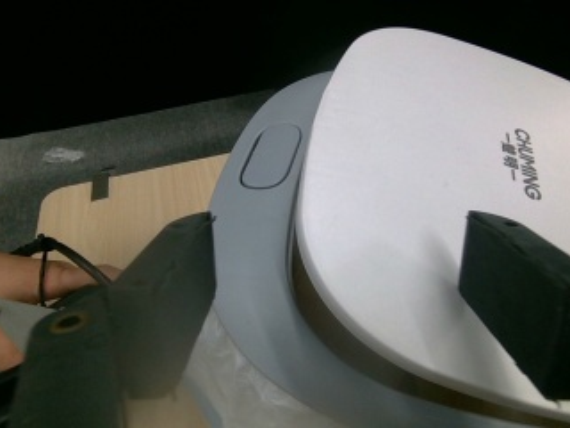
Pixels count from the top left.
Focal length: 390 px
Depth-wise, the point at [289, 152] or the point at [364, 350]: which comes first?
Pretty sure it's the point at [364, 350].
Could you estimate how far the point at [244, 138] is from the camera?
The camera is 18.2 centimeters from the point at [244, 138].
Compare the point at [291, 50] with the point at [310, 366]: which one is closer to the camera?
The point at [310, 366] is the nearer one.
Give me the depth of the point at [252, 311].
Somewhere near 12.6 centimeters.
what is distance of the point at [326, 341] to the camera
Its depth is about 11.3 centimeters.
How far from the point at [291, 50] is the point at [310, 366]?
Best guess: 143.4 centimeters.
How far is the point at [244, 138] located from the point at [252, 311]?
About 8.8 centimeters.
